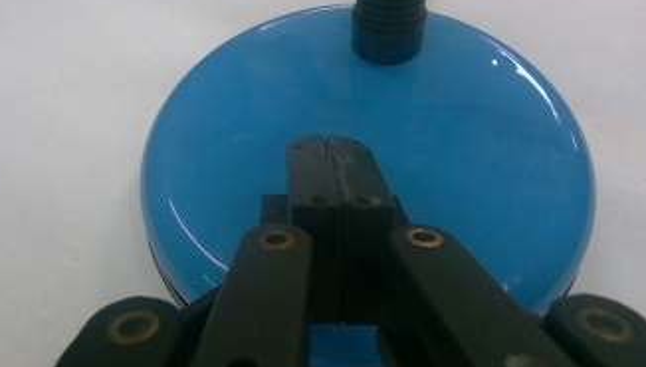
[INFO] Euclidean distance the surface at (538,294) to the surface at (484,227) (inches): 0.8
[INFO] camera depth of the surface at (40,235) (inches): 5.5
[INFO] closer one (the surface at (621,179), the surface at (484,227)): surface at (484,227)
[INFO] the surface at (621,179) distance from the surface at (226,14) (inches): 6.9
[INFO] the surface at (538,294) depth (inches): 4.3
[INFO] the surface at (226,14) z distance from camera (inches): 8.1
